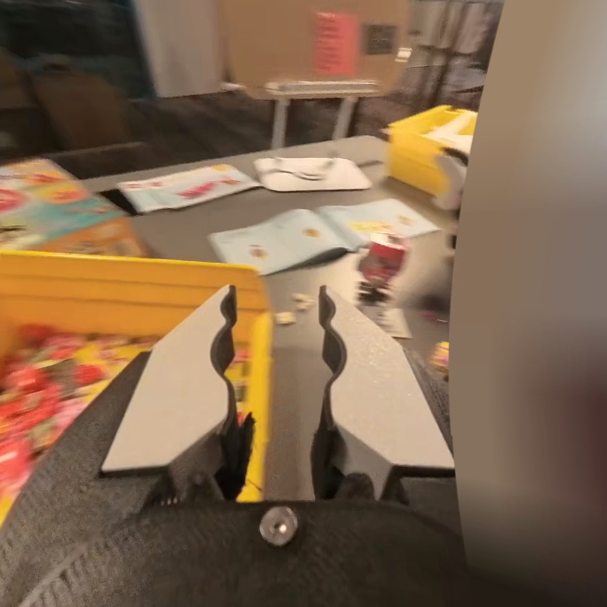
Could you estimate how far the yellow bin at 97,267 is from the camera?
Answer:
27.6 cm
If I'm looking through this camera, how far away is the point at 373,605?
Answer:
4.1 cm
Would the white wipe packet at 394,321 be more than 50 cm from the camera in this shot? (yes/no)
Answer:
no
